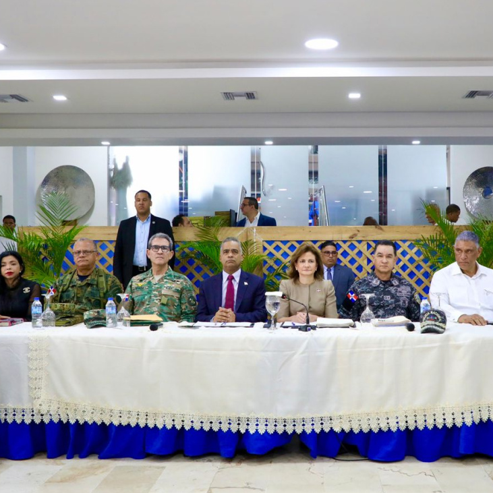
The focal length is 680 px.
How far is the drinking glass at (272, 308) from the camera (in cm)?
311.7
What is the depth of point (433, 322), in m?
3.13
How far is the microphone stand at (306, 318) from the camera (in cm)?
320.6
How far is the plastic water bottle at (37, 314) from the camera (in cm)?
336.5
